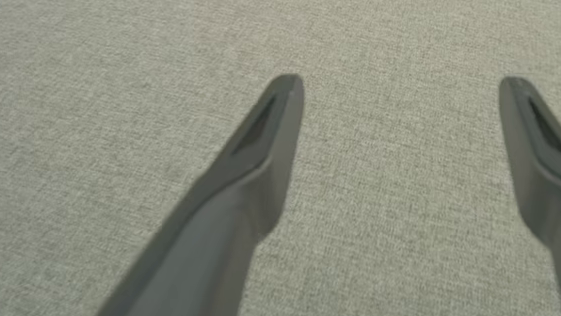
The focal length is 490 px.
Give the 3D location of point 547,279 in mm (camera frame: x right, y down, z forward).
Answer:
(99, 47, 177)

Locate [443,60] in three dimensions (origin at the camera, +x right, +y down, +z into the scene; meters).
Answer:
(0.087, -0.052, 0.249)

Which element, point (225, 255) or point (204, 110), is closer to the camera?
point (225, 255)

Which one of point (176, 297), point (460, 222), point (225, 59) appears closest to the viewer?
point (176, 297)

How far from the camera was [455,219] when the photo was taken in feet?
0.634

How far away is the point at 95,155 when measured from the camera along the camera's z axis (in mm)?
221

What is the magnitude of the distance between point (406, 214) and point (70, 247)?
0.402ft

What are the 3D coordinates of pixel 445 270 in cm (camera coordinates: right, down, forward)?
(6.1, 4.2, 18.2)

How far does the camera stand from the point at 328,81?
24.1 cm

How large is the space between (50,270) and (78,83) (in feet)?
0.304

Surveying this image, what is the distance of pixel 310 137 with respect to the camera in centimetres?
22.0

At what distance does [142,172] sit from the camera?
0.704ft

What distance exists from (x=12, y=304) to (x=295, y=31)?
0.168 metres

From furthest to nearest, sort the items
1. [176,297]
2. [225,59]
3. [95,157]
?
[225,59]
[95,157]
[176,297]

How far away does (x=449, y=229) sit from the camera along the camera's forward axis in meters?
0.191

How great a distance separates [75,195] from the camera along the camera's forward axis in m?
0.210

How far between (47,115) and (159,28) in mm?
72

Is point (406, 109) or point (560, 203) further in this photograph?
point (406, 109)

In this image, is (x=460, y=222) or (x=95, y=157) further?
(x=95, y=157)

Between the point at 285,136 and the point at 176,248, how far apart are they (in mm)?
29

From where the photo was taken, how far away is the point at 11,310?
18.6cm

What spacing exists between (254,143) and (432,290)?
11.8 centimetres

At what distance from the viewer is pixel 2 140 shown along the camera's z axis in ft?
0.751
